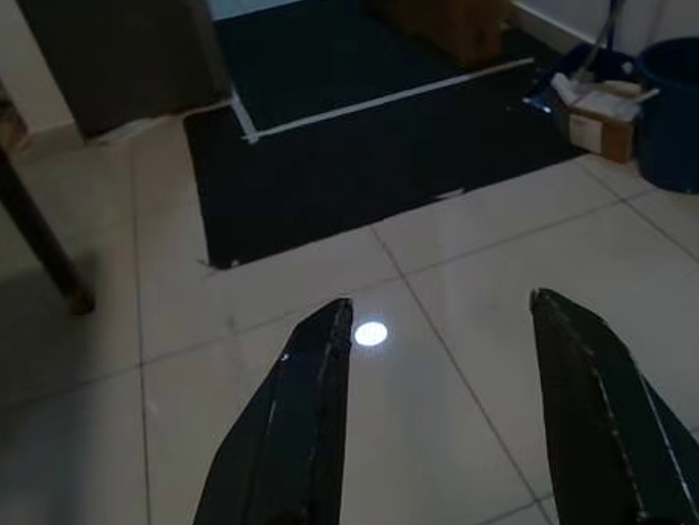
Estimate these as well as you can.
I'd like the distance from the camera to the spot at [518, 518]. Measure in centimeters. Around 87.6 centimeters.
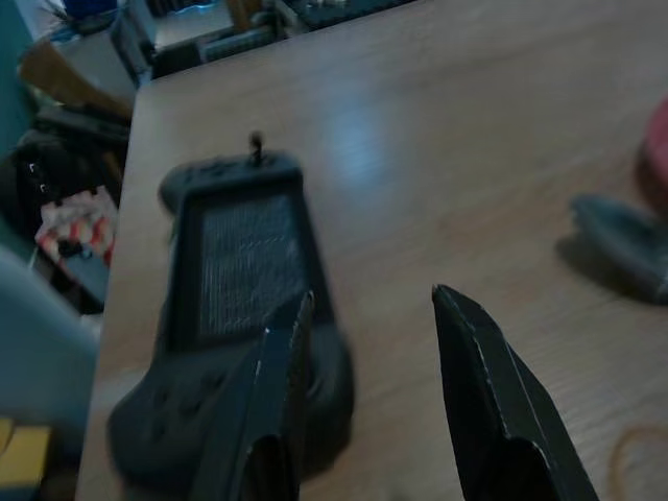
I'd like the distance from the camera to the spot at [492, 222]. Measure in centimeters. Around 21.1 centimeters.
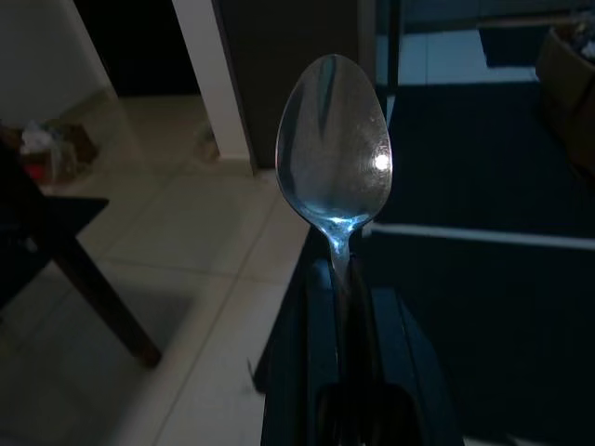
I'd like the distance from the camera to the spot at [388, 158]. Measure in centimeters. Around 13.2 centimeters.
